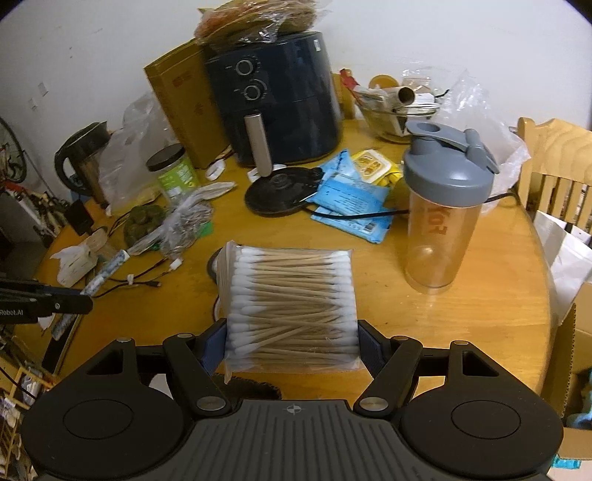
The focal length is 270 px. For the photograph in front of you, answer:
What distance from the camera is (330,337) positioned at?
124 millimetres

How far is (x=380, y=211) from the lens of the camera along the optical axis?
1.212 ft

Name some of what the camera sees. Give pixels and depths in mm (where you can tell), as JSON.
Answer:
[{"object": "fryer", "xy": [281, 92]}, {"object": "shaker", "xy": [442, 221]}, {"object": "swabs", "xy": [292, 303], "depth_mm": 130}, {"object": "table", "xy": [462, 318], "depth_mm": 265}]

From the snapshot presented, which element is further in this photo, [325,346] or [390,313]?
[390,313]

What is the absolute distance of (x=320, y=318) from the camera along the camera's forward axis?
127 millimetres

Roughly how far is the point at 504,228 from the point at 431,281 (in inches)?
6.78

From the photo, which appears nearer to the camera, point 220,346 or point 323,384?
point 220,346

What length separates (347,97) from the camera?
1.775ft

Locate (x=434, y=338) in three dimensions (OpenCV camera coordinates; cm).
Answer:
(14.7, 7.8, 26.1)

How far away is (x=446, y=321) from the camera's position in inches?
10.58

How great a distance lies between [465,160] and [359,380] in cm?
22.3

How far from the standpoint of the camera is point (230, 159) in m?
0.574

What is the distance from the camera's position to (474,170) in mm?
179

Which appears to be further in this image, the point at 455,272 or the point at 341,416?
the point at 455,272

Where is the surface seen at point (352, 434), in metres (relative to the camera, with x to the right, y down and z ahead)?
(0.012, 0.033, 0.047)

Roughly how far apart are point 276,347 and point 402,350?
0.185 ft

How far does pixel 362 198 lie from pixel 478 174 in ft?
0.692

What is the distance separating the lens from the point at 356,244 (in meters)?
0.365
